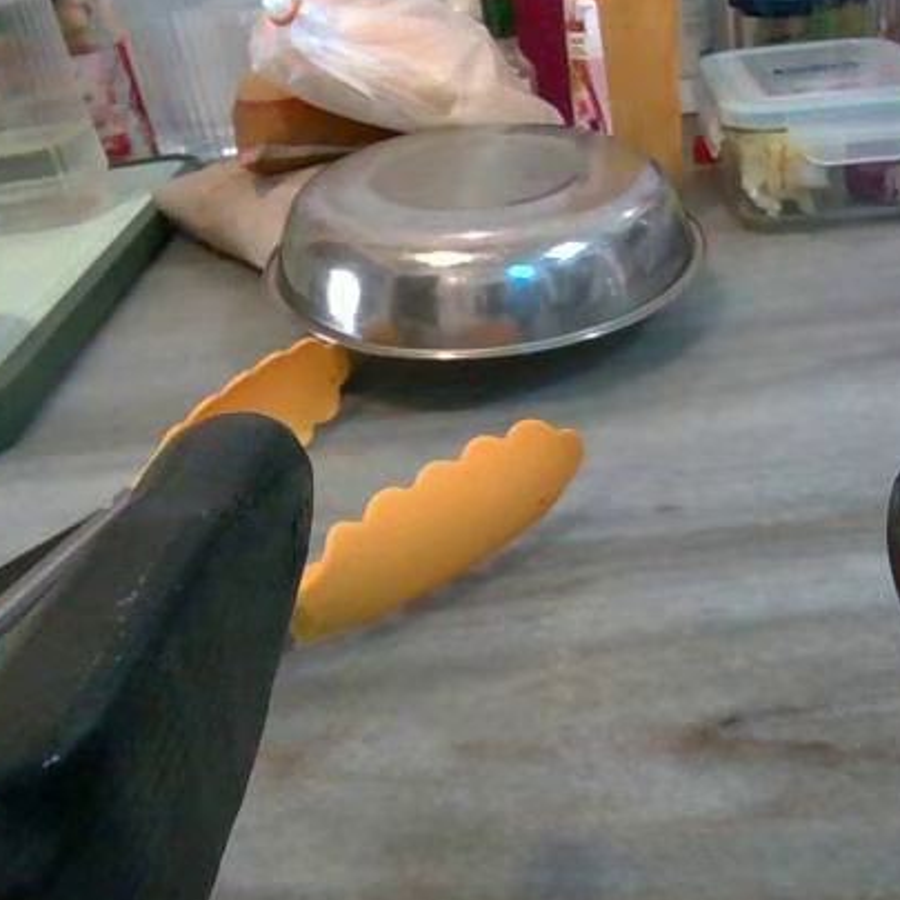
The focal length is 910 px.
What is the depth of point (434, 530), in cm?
21.1
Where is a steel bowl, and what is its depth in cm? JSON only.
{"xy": [467, 243], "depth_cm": 30.2}
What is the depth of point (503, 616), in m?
0.218
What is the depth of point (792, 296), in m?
0.353
